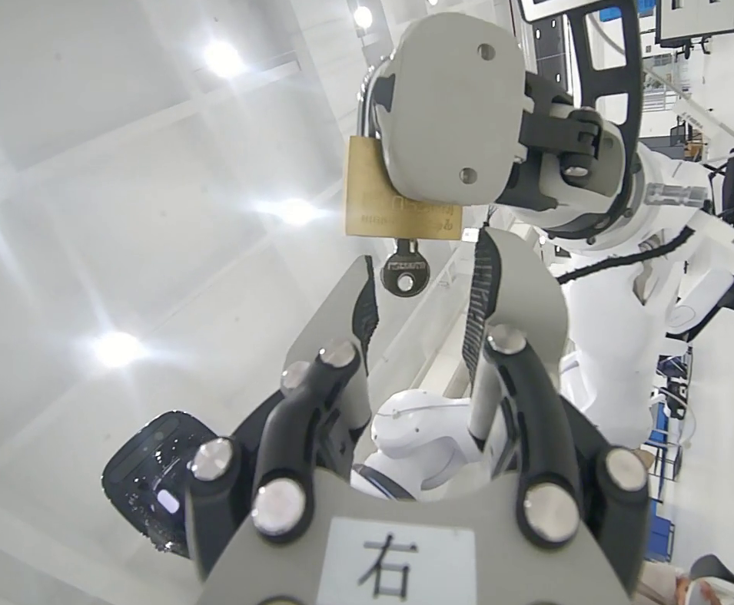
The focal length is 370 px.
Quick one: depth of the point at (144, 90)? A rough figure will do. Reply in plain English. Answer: I'd say 3.7 meters.
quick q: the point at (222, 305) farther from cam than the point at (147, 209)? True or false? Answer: true
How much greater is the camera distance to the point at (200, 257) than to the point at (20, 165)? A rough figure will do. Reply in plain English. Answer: The point at (200, 257) sits 1.3 meters further back.
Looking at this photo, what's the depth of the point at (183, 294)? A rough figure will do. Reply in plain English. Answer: The point at (183, 294) sits about 4.5 meters away.
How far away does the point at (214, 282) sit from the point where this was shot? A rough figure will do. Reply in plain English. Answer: It's roughly 4.7 meters from the lens.
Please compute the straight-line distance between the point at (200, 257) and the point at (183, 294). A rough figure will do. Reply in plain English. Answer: 0.5 meters or so.
